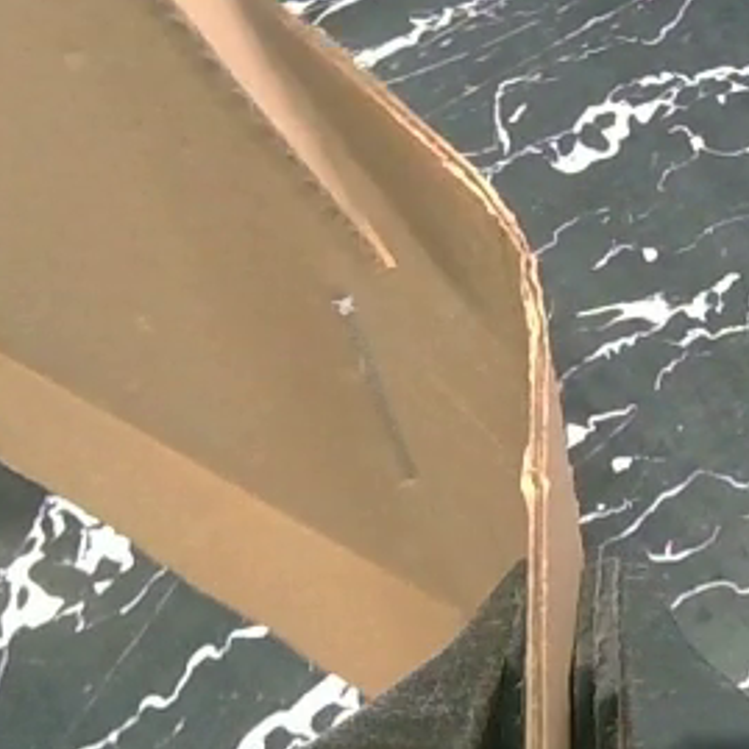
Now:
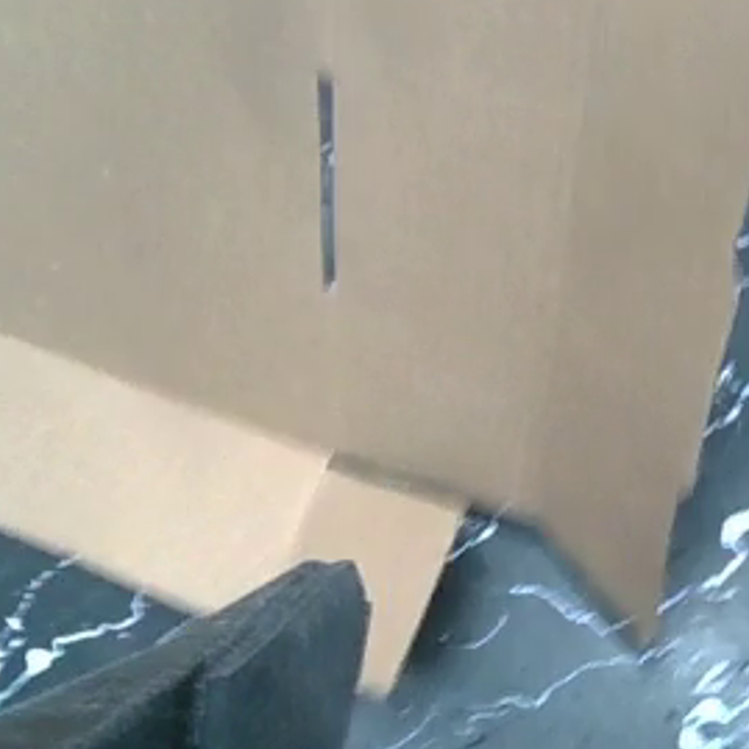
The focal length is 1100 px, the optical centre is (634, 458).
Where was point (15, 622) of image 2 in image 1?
out of view
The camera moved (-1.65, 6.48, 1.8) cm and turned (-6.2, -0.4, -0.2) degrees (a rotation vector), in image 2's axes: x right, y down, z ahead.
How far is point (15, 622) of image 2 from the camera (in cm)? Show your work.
Match in image 1: out of view, so can't triangulate
Depth by eye: about 34.8 cm
